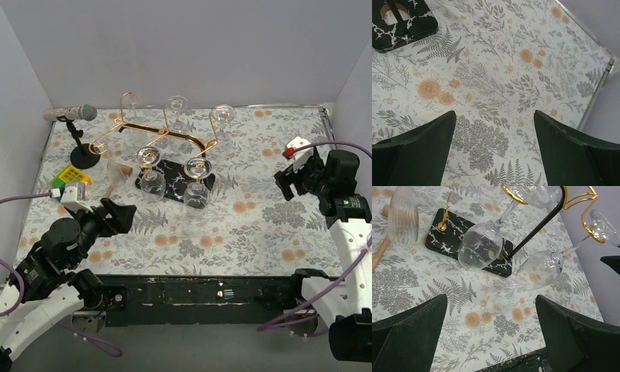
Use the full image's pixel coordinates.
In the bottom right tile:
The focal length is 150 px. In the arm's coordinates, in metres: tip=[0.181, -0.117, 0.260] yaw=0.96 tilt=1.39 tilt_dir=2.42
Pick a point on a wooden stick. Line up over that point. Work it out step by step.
Wooden stick: pixel (380, 255)
Spot straight below the gripper: (435, 331)
Error right in the picture ~ -0.144 m
Error up in the picture ~ 0.140 m
Picture right, in the arm's axes = (cos(yaw), sin(yaw)) = (cos(0.96), sin(0.96)) = (0.574, 0.819)
Picture up, in the arm's axes = (-sin(yaw), cos(yaw)) = (-0.819, 0.574)
Move = error right * picture right + error up * picture up = -0.144 * (0.574, 0.819) + 0.140 * (-0.819, 0.574) = (-0.197, -0.038) m
Target = tip + move = (0.181, -0.117) + (-0.197, -0.038) = (-0.016, -0.155) m
Length of the move = sqrt((-0.197)**2 + (-0.038)**2) = 0.201 m
Lined up before moving (within 0.02 m)? 0.201 >= 0.02, so no
